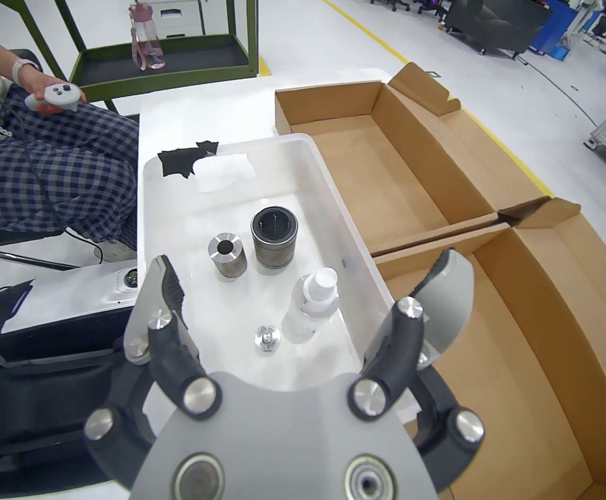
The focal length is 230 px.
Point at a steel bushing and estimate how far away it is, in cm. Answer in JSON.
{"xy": [227, 254], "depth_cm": 25.0}
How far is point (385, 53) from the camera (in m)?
2.174
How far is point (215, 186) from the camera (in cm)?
30.3
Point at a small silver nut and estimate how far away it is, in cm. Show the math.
Location: (267, 339)
Edges: (266, 352), (269, 325)
Apparent size = sqrt((269 - 266)^2 + (352 - 325)^2) = 27 px
Real size ≈ 2.5 cm
Depth = focal length * real size / apparent size = 230 * 2.5 / 27 = 21.3 cm
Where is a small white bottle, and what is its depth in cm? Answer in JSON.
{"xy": [316, 299], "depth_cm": 16.1}
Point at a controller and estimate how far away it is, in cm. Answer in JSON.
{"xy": [55, 94], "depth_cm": 43.0}
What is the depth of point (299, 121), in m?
0.435
